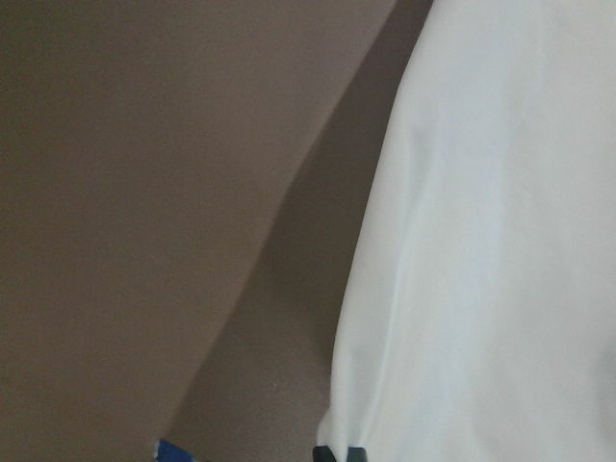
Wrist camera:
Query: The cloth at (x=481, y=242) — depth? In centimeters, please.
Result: 22.5 centimeters or so.
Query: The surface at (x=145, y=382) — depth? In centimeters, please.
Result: 21.1 centimeters or so.
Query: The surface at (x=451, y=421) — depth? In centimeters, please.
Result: 22.1 centimeters or so.
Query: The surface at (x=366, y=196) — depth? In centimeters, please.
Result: 22.4 centimeters or so.
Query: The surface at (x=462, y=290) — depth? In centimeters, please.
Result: 22.3 centimeters or so.
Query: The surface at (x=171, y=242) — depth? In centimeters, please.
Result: 21.1 centimeters or so.
